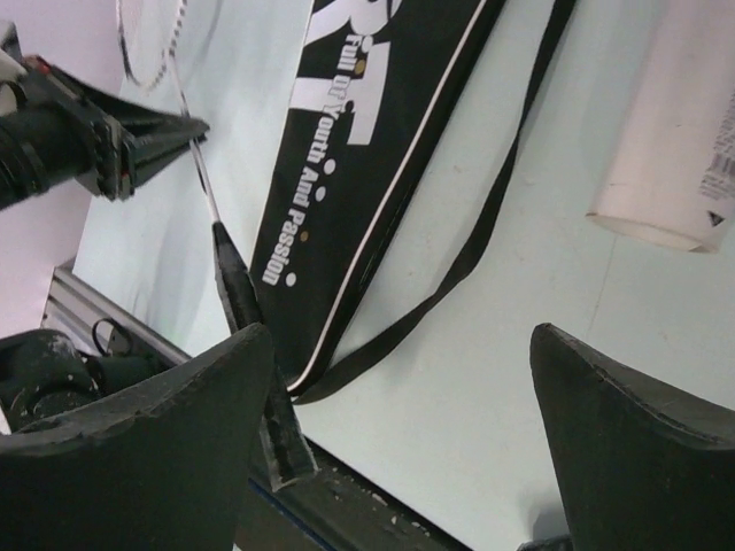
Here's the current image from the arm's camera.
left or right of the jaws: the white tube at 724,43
right
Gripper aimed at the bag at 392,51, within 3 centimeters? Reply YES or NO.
NO
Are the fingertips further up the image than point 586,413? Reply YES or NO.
YES
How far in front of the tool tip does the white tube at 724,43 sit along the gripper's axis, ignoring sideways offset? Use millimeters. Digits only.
142
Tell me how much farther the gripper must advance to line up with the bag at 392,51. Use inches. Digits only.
12.0
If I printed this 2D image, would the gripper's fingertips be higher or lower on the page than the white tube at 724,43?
lower
